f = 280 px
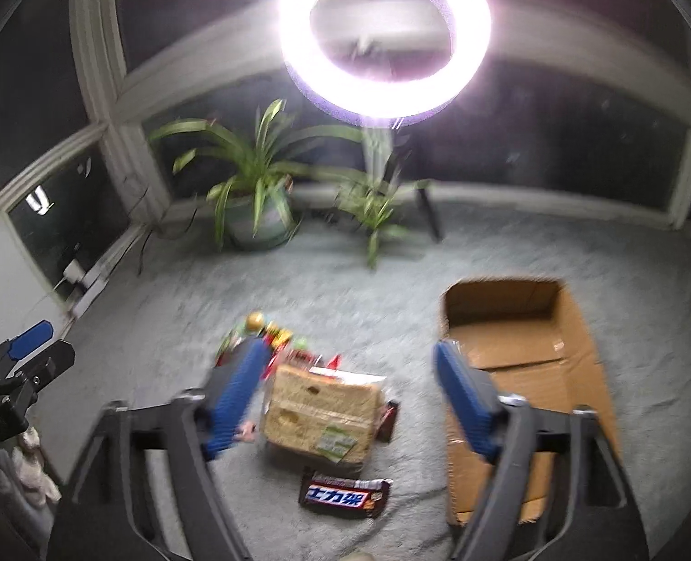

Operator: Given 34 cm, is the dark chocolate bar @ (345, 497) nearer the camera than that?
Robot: Yes
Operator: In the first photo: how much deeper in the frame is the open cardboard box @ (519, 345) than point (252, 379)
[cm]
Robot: About 19.3 cm
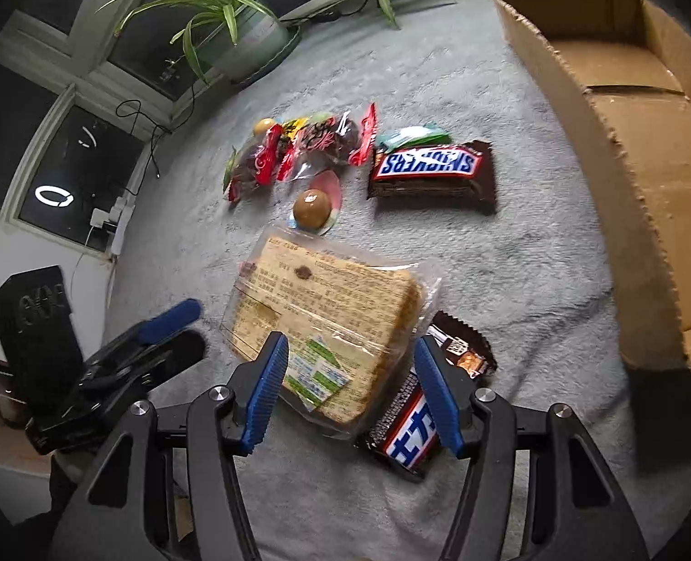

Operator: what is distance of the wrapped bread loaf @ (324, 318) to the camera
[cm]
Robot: About 13.9 cm
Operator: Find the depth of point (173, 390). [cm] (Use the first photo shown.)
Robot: About 32.1 cm
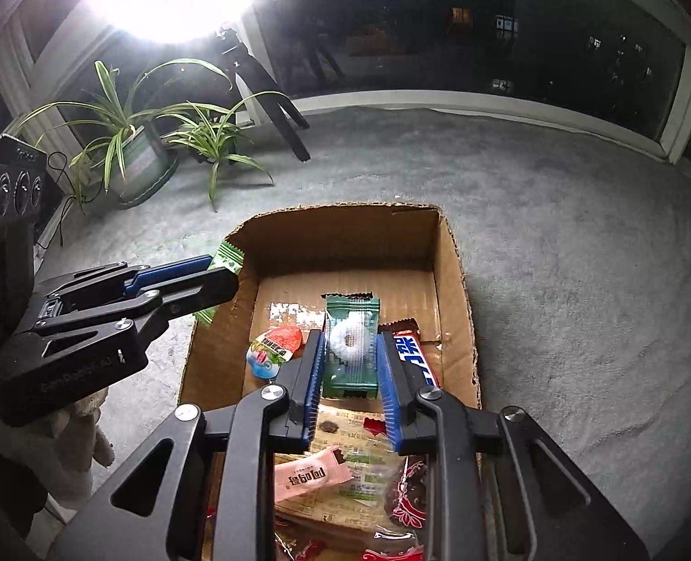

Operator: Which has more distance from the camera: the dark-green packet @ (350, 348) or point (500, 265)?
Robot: Point (500, 265)
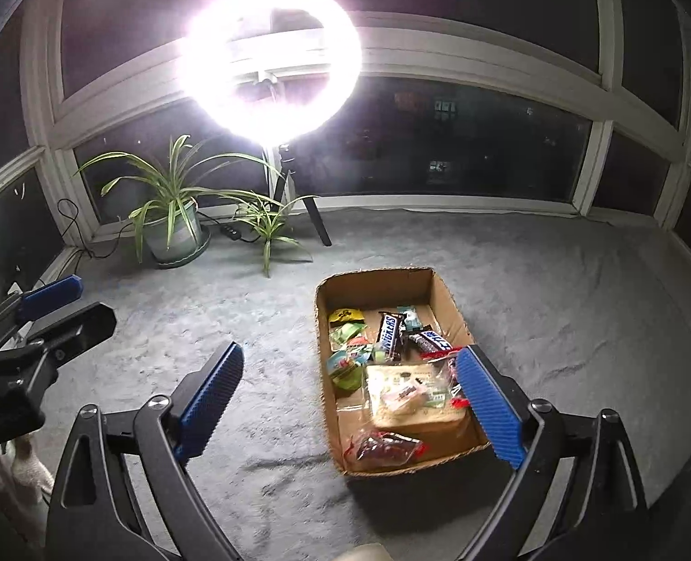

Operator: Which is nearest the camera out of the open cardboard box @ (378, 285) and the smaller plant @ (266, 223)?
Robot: The open cardboard box
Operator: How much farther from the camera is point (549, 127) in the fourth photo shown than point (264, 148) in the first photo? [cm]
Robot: 7.5 cm
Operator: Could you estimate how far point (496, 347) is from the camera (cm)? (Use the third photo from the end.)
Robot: About 11.9 cm
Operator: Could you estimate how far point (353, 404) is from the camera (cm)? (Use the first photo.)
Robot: About 24.0 cm
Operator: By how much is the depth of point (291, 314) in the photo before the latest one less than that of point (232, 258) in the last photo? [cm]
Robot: 30.1 cm
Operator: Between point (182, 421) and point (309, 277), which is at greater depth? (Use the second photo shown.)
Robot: Point (309, 277)
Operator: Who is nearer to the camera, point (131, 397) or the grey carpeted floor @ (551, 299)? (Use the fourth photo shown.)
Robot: Point (131, 397)
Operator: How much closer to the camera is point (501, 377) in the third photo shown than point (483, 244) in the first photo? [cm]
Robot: 26.3 cm
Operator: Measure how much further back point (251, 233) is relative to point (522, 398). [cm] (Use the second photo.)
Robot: About 13.0 cm
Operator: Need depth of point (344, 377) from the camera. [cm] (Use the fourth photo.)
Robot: About 31.5 cm
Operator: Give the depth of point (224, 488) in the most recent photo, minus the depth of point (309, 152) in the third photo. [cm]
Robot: -13.1 cm
